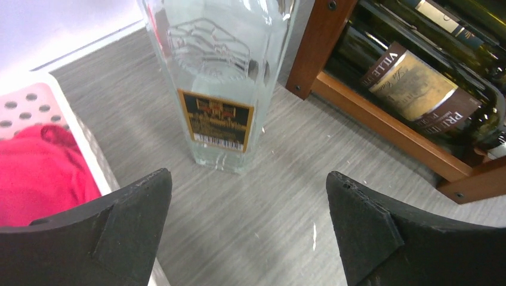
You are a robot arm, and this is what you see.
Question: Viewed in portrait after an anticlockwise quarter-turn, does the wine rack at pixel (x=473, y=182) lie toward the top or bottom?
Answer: Top

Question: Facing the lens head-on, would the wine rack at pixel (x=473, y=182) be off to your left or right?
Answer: Left

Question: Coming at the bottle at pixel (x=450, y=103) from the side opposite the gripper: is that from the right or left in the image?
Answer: Right

